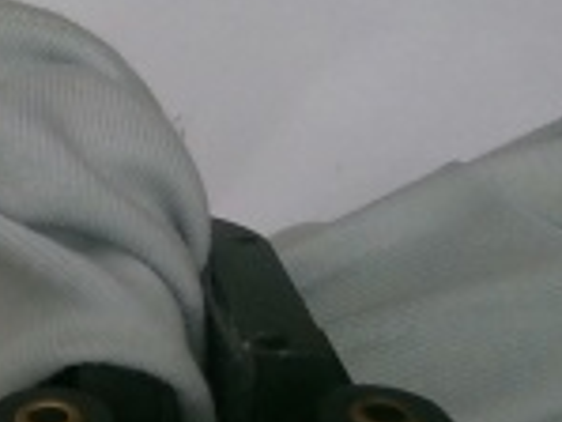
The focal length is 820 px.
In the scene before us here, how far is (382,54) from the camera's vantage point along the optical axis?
0.423 m

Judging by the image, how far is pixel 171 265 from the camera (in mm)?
93

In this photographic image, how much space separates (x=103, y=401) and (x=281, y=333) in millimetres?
19

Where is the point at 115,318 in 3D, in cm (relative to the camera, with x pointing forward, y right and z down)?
(8.4, -1.7, 1.1)

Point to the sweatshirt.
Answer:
[50,220]

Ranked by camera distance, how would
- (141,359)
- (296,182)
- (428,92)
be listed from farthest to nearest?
(428,92)
(296,182)
(141,359)

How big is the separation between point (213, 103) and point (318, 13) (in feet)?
0.240

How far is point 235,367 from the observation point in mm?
84

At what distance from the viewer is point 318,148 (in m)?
0.399

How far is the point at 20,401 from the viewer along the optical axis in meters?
0.073

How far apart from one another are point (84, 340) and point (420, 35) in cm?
37.2

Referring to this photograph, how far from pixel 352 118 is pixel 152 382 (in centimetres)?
33.4

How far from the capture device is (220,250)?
0.355 feet

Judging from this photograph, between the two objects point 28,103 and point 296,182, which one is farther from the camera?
point 296,182

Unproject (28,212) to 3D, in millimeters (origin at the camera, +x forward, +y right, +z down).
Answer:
(86, -27, 0)

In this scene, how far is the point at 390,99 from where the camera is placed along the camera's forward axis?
41.5cm

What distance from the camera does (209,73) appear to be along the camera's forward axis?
1.313 feet
